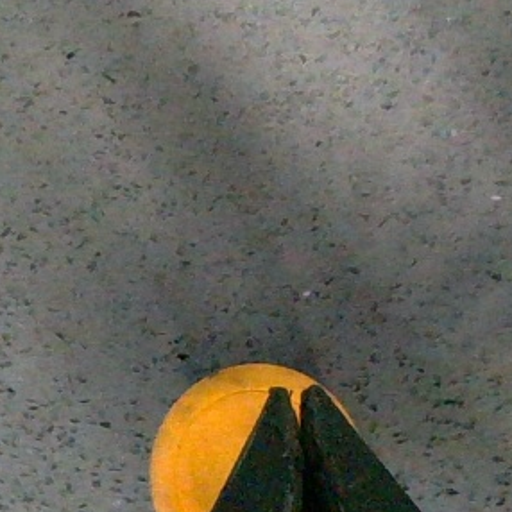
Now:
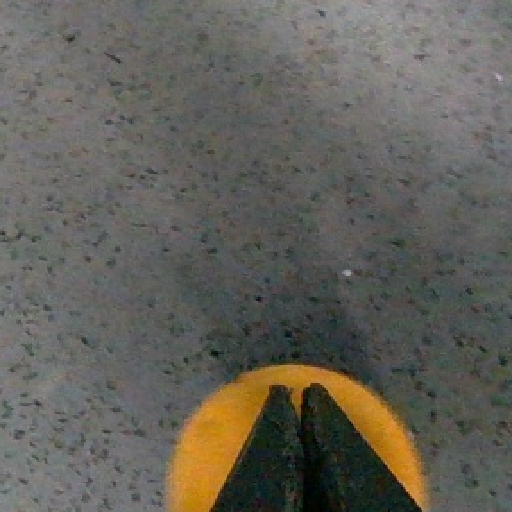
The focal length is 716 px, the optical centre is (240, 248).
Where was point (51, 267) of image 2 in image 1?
[33, 265]
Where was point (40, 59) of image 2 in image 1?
[38, 71]
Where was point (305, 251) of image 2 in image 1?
[270, 271]
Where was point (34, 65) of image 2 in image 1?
[33, 76]
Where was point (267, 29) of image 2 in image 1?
[252, 67]
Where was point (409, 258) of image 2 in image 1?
[362, 285]
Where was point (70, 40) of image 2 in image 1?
[69, 56]
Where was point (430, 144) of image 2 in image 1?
[389, 185]
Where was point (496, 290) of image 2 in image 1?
[437, 320]
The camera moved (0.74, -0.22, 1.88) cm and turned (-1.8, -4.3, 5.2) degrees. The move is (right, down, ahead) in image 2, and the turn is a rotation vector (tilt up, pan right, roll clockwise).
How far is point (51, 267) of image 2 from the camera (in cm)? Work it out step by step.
Match in image 1: (33, 265)
Lens distortion: small
With the camera's turn undone = (33, 265) rotated by (1.8, 4.3, -5.2) degrees = (91, 258)
Shift in x = 91 - 51 = 40 px
Pixels from centre = 91 - 240 = -149 px
Depth = (focal length * move right - pixels from centre * move ahead) / shift = (716 * 0.74 - (-149) * 1.88) / 40 = (529.84 - (-280.12)) / 40 = 809.96 / 40 = 20.2 cm
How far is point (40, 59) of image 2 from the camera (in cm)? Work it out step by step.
Match in image 1: (38, 71)
Lens distortion: small
With the camera's turn undone = (38, 71) rotated by (1.8, 4.3, -5.2) degrees = (78, 67)
Shift in x = 78 - 40 = 38 px
Pixels from centre = 78 - 240 = -162 px
Depth = (focal length * move right - pixels from centre * move ahead) / shift = (716 * 0.74 - (-162) * 1.88) / 38 = (529.84 - (-304.56)) / 38 = 834.4 / 38 = 22.0 cm
